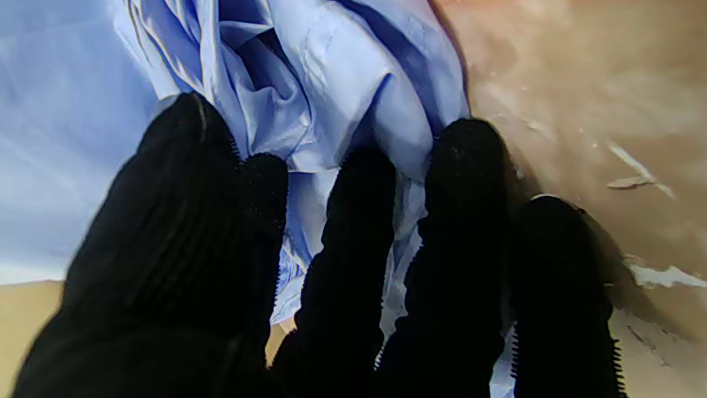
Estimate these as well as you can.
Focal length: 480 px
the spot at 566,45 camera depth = 10.1 cm
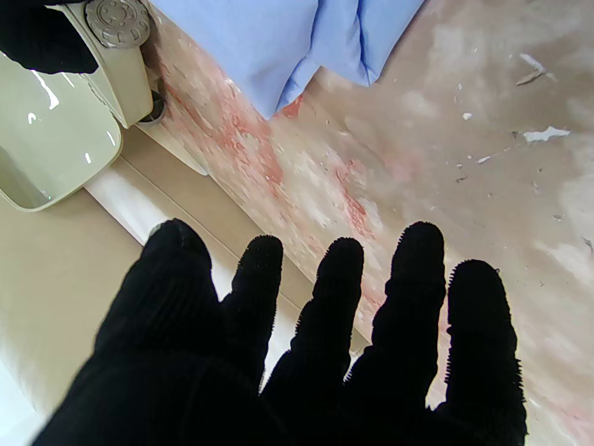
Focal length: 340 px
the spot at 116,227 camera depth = 50.3 cm
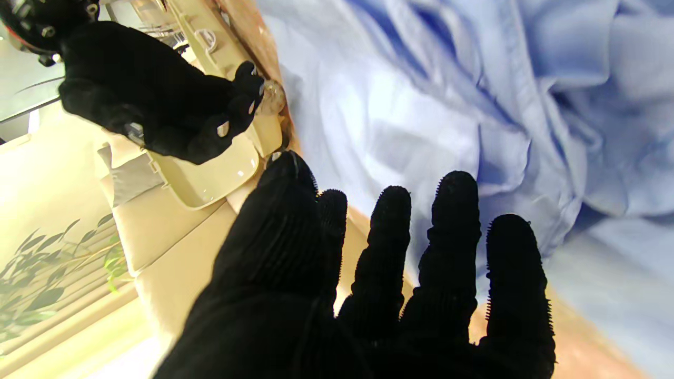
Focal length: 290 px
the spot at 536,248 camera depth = 11.0 cm
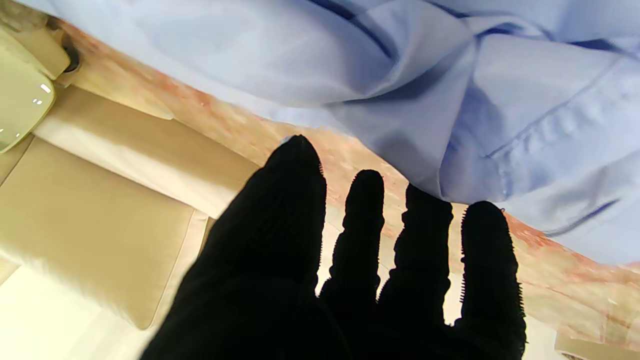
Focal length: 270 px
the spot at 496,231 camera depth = 10.8 cm
